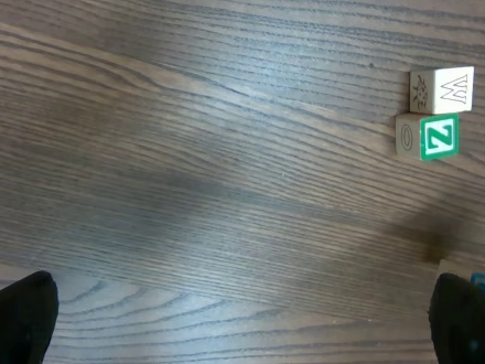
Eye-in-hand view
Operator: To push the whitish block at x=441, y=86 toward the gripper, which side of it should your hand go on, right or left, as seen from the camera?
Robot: right
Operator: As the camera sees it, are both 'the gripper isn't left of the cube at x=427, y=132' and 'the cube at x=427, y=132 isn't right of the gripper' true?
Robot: no
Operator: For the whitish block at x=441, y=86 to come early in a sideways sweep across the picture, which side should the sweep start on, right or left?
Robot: right
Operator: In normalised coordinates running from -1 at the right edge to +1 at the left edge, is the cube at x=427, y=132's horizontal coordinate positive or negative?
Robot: negative
